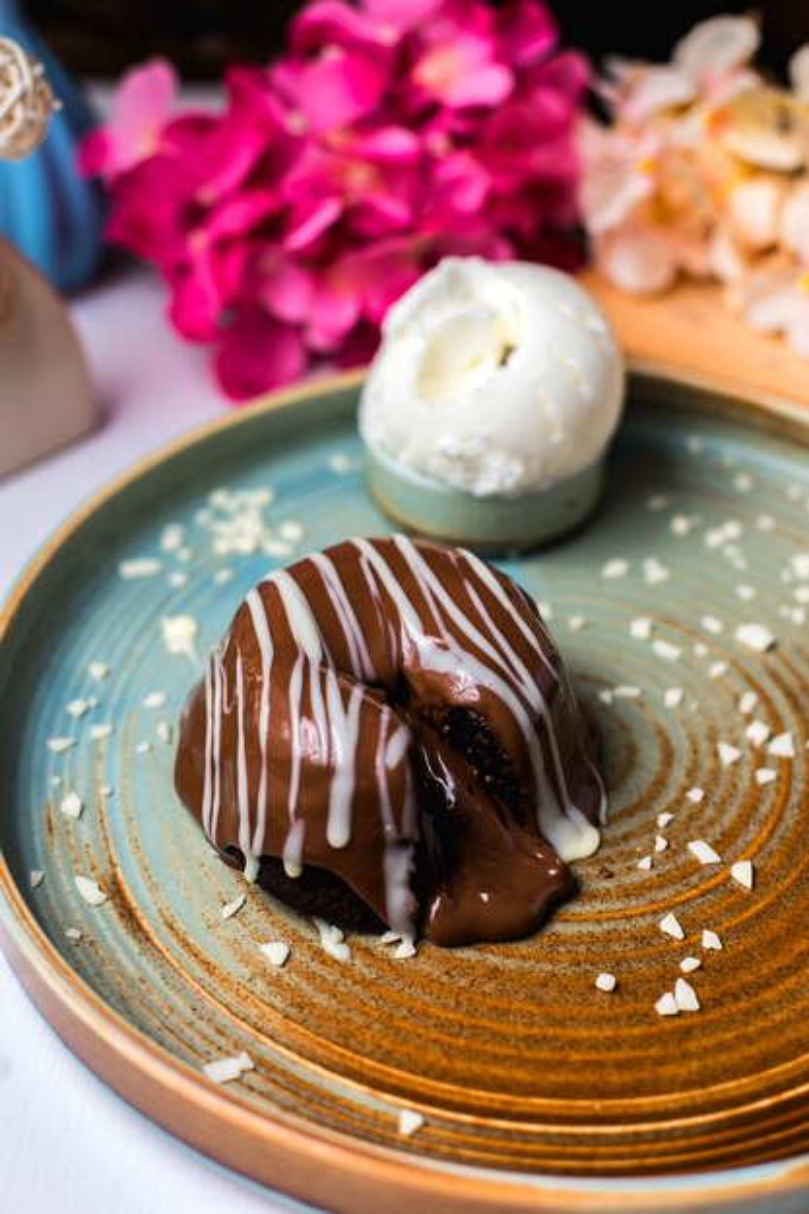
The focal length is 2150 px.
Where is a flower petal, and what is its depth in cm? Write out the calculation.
Location: (258, 353)
Edges: (222, 386), (290, 326)
Size in pixels = √((290 − 222)² + (386 − 326)²) = 91 px
True size ≈ 2.3 cm
Distance from the camera = focal length × true size ÷ size in pixels = 2150 × 2.3 ÷ 91 = 54.3 cm
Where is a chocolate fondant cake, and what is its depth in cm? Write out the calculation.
Location: (392, 745)
Edges: (233, 621), (571, 881)
Size in pixels = √((571 − 233)² + (881 − 621)²) = 426 px
True size ≈ 8.3 cm
Distance from the camera = focal length × true size ÷ size in pixels = 2150 × 8.3 ÷ 426 = 41.9 cm
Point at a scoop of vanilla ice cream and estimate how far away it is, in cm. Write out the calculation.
Location: (493, 379)
Edges: (363, 390), (621, 365)
Size in pixels = √((621 − 363)² + (390 − 365)²) = 259 px
True size ≈ 5.8 cm
Distance from the camera = focal length × true size ÷ size in pixels = 2150 × 5.8 ÷ 259 = 48.1 cm
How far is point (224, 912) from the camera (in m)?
0.42
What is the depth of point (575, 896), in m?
0.42
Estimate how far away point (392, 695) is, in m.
0.42
